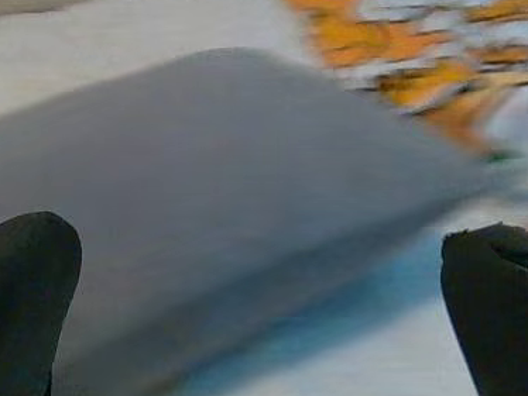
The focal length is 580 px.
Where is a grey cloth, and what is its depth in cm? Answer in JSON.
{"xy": [229, 186], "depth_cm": 30.3}
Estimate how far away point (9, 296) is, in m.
0.07
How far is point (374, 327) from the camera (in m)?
0.38
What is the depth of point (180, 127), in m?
0.33
